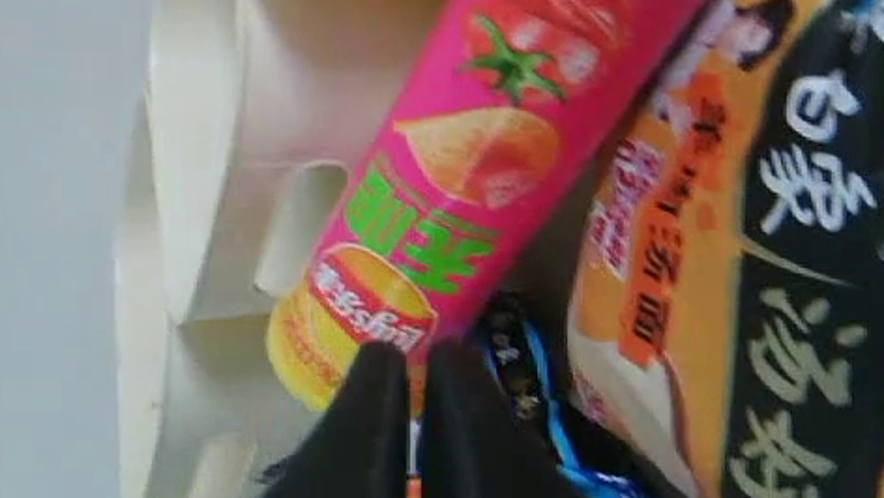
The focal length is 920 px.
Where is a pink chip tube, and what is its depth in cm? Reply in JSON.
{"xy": [515, 107], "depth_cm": 27.4}
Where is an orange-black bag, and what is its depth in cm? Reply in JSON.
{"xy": [815, 311], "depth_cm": 20.9}
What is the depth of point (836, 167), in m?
0.21
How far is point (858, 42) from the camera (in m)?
0.21
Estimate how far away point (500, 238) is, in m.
0.30
